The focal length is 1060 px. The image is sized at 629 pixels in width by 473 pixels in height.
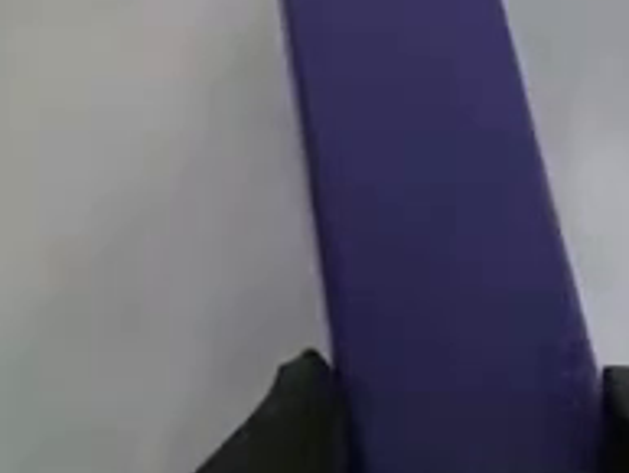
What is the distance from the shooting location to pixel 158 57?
0.17 metres

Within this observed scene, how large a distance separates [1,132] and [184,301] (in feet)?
0.13

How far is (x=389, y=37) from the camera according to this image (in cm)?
11.5

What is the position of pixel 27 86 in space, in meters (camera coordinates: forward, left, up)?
(0.167, 0.044, 0.023)

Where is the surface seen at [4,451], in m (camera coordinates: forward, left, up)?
(0.159, 0.046, -0.032)

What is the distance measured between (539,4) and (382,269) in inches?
3.23

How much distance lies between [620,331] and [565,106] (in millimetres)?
36

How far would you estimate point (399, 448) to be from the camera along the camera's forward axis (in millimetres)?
97

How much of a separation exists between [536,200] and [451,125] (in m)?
0.01

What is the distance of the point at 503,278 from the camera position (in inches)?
4.06

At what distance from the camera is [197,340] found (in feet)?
0.53

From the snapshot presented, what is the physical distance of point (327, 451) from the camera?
0.09m

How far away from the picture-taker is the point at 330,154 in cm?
10.9

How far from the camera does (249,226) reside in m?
0.16

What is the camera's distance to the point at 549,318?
3.99 inches

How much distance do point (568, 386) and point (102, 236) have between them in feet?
0.29

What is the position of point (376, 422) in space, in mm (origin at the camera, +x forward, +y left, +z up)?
(98, -6, -17)
